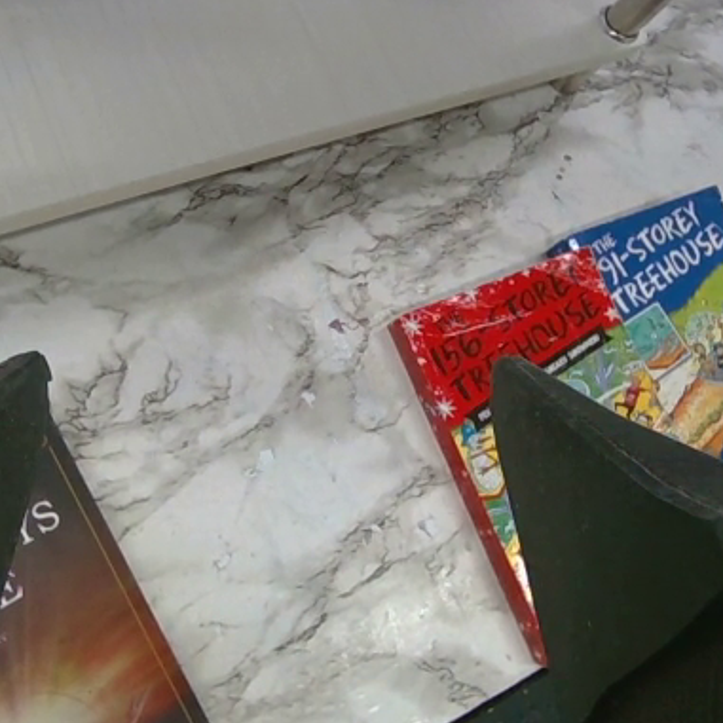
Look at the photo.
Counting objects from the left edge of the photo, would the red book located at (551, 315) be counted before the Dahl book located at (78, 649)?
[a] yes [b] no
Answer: b
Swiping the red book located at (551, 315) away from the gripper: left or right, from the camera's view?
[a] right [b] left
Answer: a
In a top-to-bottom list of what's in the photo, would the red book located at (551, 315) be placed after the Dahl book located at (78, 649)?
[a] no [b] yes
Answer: a
